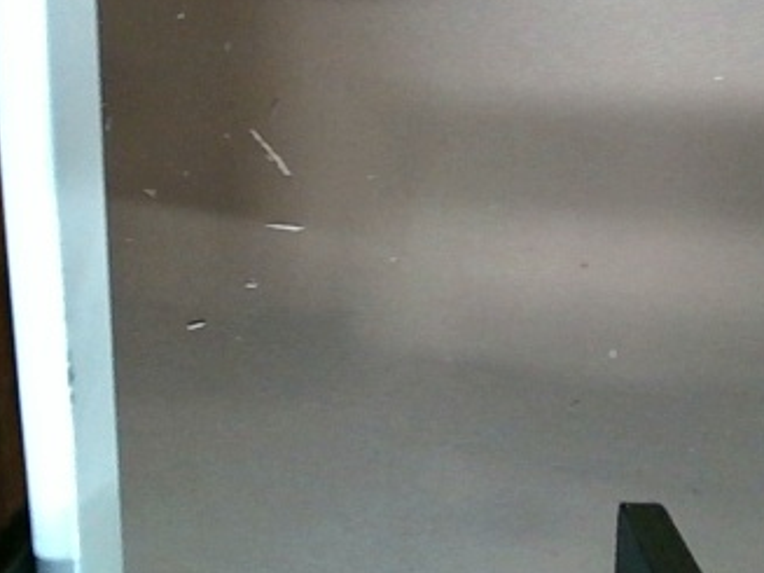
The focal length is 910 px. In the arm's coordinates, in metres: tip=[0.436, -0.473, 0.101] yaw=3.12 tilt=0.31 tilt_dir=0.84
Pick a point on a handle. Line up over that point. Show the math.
Handle: pixel (40, 195)
Spot straight below the gripper: (449, 273)
Error right in the picture ≈ -0.028 m
Error up in the picture ≈ 0.073 m
Picture right, in the arm's axes = (cos(yaw), sin(yaw)) = (cos(3.12), sin(3.12)) = (-1.000, 0.022)
Picture up, in the arm's axes = (-sin(yaw), cos(yaw)) = (-0.022, -1.000)
Move = error right * picture right + error up * picture up = -0.028 * (-1.000, 0.022) + 0.073 * (-0.022, -1.000) = (0.026, -0.074) m
New position = tip + move = (0.436, -0.473) + (0.026, -0.074) = (0.462, -0.547) m
Distance to move = sqrt(0.026^2 + (-0.074)^2) = 0.078 m
Lined up before moving (within 0.02 m)? 0.078 >= 0.02, so no
